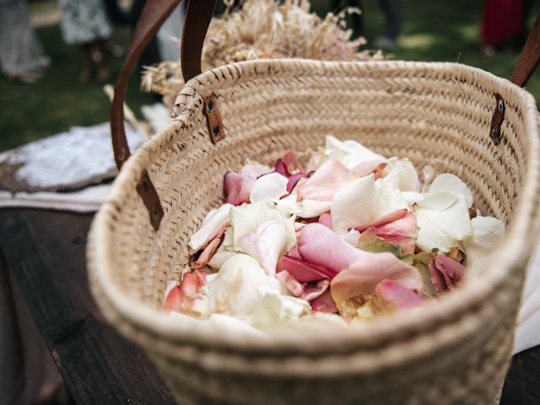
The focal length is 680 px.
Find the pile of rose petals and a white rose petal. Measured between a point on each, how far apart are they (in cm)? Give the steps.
Pile of rose petals: at (332, 242), depth ≈ 46.1 cm
White rose petal: at (364, 203), depth ≈ 49.6 cm
Offset across the image ≈ 3.8 cm
Depth offset = 49.6 - 46.1 = 3.5 cm
Straight-line distance = sqrt(offset across the image^2 + depth offset^2) = sqrt(3.8^2 + 3.5^2) = 5.2 cm
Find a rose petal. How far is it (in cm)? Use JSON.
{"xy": [373, 276], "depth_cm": 43.4}
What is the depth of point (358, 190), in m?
0.49
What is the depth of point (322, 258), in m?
0.46
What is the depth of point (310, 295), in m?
0.45
